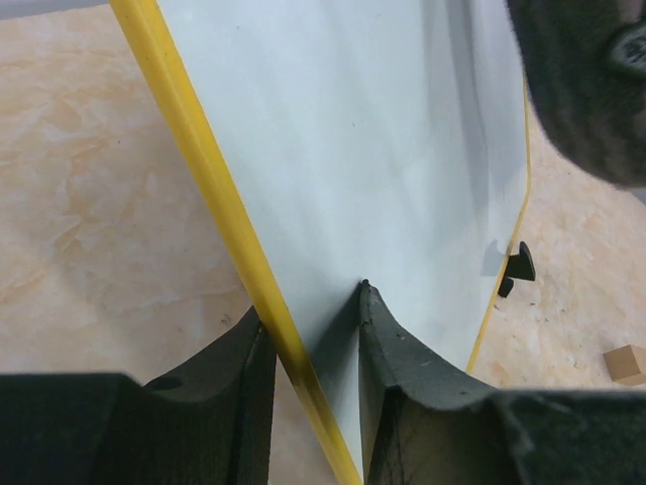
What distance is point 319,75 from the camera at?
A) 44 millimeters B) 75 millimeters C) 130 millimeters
C
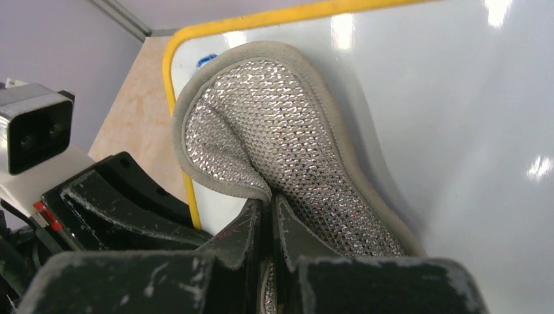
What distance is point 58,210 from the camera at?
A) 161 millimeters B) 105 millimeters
A
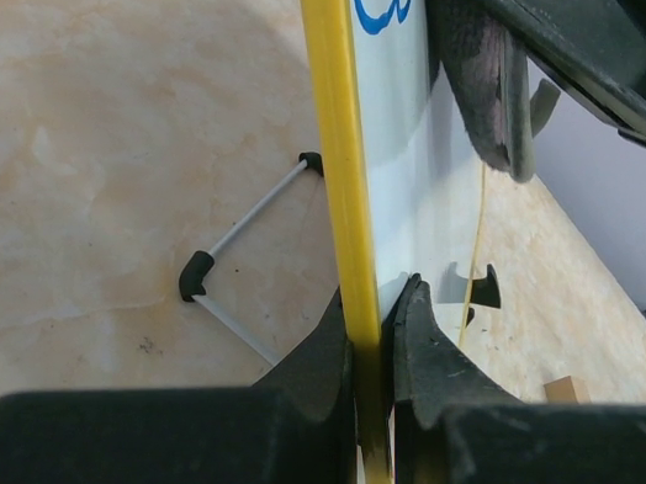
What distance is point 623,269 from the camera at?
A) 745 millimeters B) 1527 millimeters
A
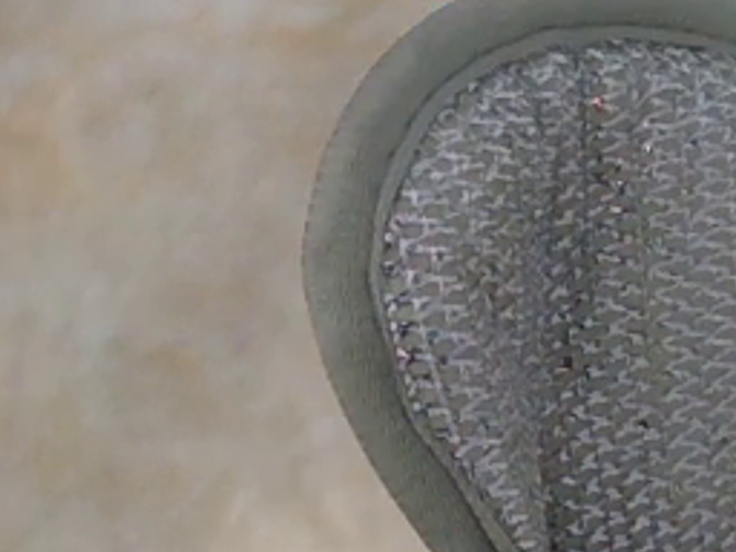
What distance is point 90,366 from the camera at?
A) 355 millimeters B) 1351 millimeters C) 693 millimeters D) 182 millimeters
A
